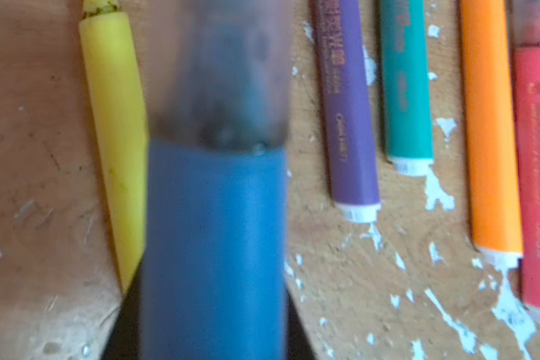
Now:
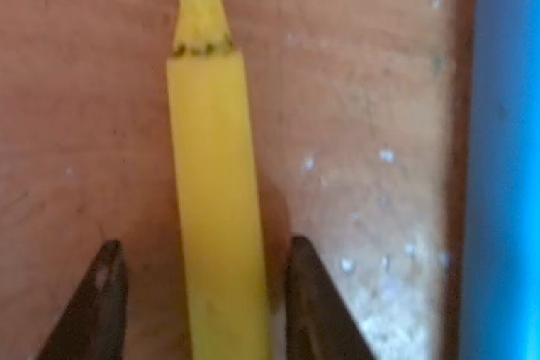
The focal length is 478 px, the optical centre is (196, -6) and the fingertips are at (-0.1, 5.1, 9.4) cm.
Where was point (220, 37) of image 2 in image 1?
[105, 3]
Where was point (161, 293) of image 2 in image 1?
[92, 183]
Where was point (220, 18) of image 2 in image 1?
out of view
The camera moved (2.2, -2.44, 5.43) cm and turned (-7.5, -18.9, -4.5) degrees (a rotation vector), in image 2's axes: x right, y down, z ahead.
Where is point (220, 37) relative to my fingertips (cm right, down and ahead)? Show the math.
Same point in image 1: (105, 3)
Lens distortion: small
Without the rotation = (105, 3) rotated by (7.5, 18.9, 4.5) degrees = (266, -61)
Shift in y = -61 − 37 = -98 px
Pixels from centre = -61 − (-6) = -55 px
Depth = (focal length × move down − pixels from centre × move ahead) ÷ shift = (478 × (-2.44) − (-55) × 5.43) ÷ (-98) = (-1166.32 − (-298.65)) ÷ (-98) = -867.67 ÷ (-98) = 8.9 cm
Right of the camera = (x − centre x) × depth ÷ focal length = (220 − 196) × 8.9 ÷ 478 = 0.4 cm
Down from the camera = (y − centre y) × depth ÷ focal length = (37 − (-6)) × 8.9 ÷ 478 = 0.8 cm
From the fingertips = (right, down, depth) − fingertips = (0.4, 0.8, 8.9) − (-0.1, 5.1, 9.4) = (0.5, -4.3, -0.5) cm
Between the fingers? no
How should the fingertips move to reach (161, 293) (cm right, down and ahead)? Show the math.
Same point in image 1: (92, 183)
Lens distortion: small
Without the rotation = (92, 183) rotated by (7.5, 18.9, 4.5) degrees = (241, 108)
Shift in y = 108 − 293 = -185 px
Pixels from centre = 108 − (-6) = 114 px
Depth = (focal length × move down − pixels from centre × move ahead) ÷ shift = (478 × (-2.44) − 114 × 5.43) ÷ (-185) = (-1166.32 − 619.02) ÷ (-185) = -1785.34 ÷ (-185) = 9.7 cm
Right of the camera ≈ -0.7 cm
Down from the camera ≈ 5.7 cm
From the fingertips = (right, down, depth) − fingertips = (-0.7, 5.7, 9.7) − (-0.1, 5.1, 9.4) = (-0.6, 0.6, 0.3) cm
Between the fingers? yes
